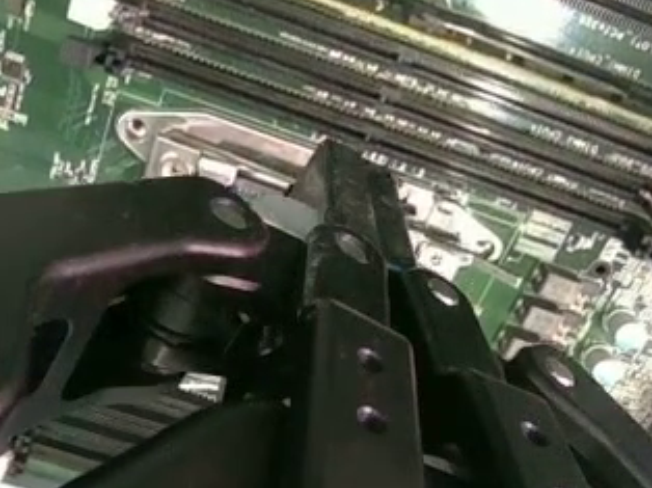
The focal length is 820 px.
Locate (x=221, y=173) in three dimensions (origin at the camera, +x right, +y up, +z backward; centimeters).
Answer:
(-2.6, 1.7, -20.2)

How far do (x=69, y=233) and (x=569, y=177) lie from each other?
0.488ft

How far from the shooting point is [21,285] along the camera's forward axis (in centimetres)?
7.9

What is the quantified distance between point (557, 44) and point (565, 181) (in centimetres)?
3.5

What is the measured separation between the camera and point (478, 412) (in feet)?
0.316

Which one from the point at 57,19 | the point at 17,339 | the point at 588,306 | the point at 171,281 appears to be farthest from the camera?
the point at 588,306

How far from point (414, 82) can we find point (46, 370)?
0.425ft

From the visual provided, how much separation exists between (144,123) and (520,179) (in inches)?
3.75

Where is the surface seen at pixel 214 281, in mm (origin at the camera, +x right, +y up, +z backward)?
(-14, -5, -106)

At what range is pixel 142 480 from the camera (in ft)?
0.236

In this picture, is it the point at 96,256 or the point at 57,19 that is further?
the point at 57,19

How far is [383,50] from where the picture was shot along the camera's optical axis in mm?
194

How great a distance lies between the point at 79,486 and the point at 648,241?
0.168 meters

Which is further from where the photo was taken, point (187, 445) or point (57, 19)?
point (57, 19)

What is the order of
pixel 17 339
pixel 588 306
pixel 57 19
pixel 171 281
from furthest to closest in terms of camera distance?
1. pixel 588 306
2. pixel 57 19
3. pixel 171 281
4. pixel 17 339

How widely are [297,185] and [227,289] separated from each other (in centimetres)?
5.5

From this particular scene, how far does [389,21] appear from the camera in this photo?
192 mm

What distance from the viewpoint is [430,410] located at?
0.349 feet

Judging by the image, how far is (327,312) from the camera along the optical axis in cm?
9.8

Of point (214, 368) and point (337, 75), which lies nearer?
point (214, 368)

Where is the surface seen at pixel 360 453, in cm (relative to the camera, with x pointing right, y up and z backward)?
(0.3, -2.0, -7.8)

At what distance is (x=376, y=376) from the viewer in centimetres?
9.1

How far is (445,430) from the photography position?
0.102 m
